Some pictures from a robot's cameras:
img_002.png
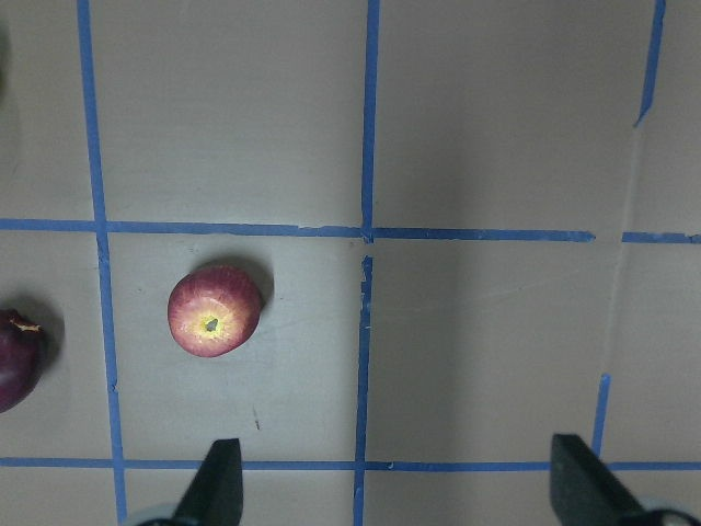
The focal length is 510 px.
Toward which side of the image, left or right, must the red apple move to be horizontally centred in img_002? Right.
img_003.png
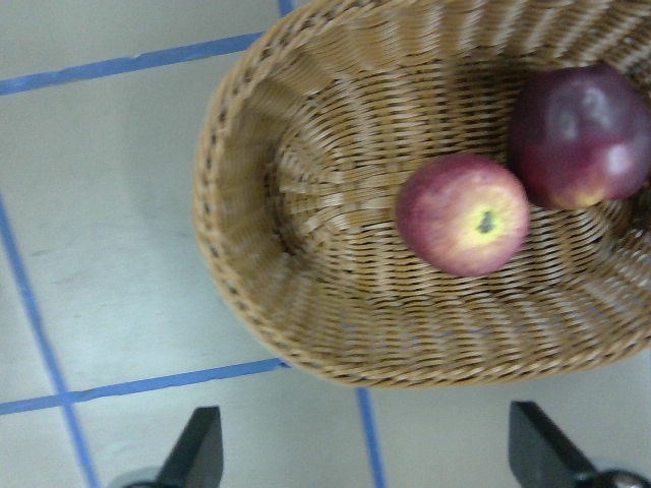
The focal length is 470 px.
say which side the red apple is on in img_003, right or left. Right.
